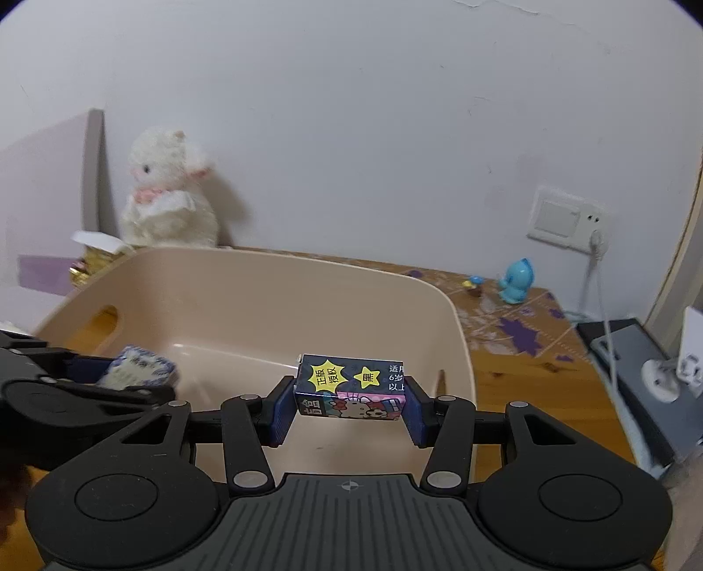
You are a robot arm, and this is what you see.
Of the dark cartoon box at (350, 392) and point (141, 321), the camera is farther from point (141, 321).
From the viewpoint of this photo, point (446, 356) is 21.9 cm away.
Between point (493, 96) and point (603, 415), the distance is 44.7 cm.
Point (380, 399) lies at a distance from the dark cartoon box at (350, 392) of about 1.2 cm.
